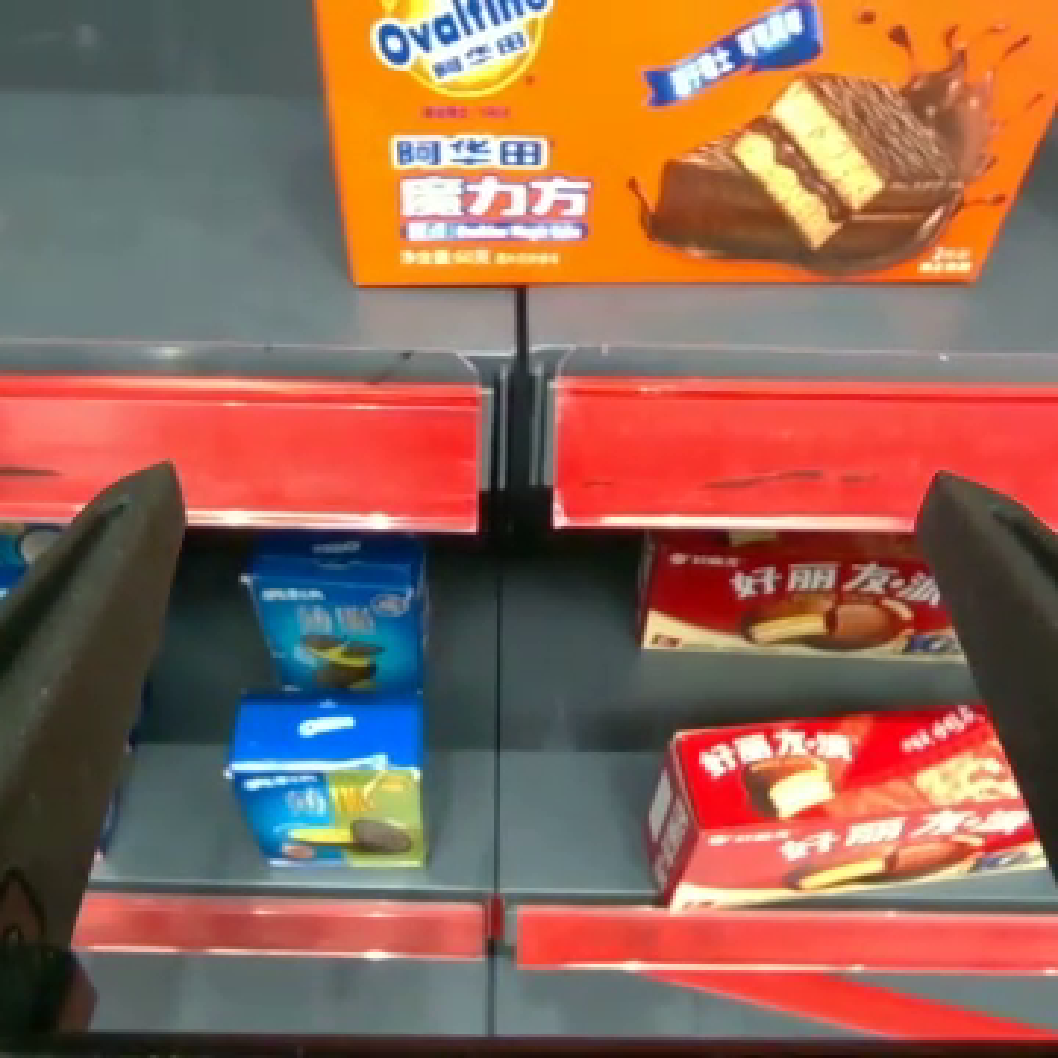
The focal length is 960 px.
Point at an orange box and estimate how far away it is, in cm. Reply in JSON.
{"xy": [589, 142], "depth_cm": 23.4}
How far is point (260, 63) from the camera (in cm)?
35.0
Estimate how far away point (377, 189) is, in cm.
24.4
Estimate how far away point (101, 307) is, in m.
0.261
